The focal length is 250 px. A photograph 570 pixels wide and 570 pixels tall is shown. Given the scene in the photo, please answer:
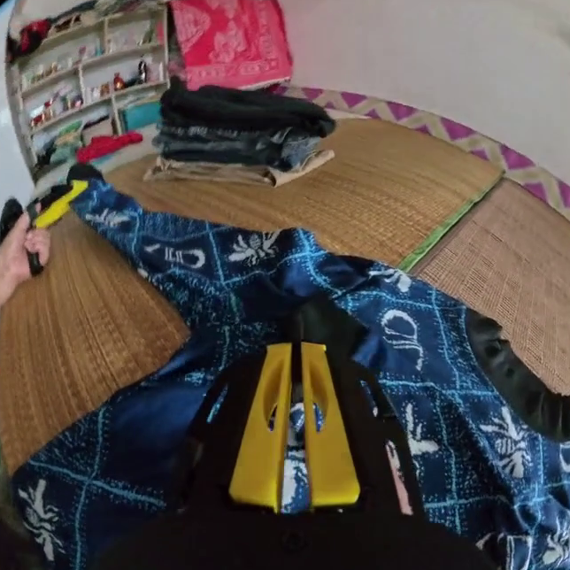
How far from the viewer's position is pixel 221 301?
32.0cm

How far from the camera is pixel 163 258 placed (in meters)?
0.39

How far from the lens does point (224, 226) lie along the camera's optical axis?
1.471ft

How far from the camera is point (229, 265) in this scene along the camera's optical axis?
0.37m

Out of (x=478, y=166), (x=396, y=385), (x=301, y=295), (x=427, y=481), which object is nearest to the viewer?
(x=427, y=481)

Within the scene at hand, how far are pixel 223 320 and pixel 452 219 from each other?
612 mm

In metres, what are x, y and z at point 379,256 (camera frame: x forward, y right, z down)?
(0.420, 0.160, -0.054)

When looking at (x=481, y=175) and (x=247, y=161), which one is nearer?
(x=247, y=161)

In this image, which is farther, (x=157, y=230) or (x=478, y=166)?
(x=478, y=166)

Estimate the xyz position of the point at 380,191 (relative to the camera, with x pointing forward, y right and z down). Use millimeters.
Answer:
(632, 242, -256)

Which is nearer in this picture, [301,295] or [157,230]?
[301,295]

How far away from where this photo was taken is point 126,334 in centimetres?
29.5

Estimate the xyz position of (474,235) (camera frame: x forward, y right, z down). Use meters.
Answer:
(0.530, 0.466, -0.152)

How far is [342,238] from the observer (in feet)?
1.48

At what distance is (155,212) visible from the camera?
505 millimetres

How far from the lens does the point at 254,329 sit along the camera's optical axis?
28.6 cm

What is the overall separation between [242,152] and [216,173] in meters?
0.09

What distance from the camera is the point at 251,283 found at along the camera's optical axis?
13.58 inches

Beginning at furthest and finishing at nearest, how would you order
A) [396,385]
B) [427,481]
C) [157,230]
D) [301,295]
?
[157,230]
[301,295]
[396,385]
[427,481]

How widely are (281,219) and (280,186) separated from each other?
0.16m

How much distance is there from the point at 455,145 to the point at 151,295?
2.15 meters

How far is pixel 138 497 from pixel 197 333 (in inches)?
7.37

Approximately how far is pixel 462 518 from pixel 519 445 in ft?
0.41
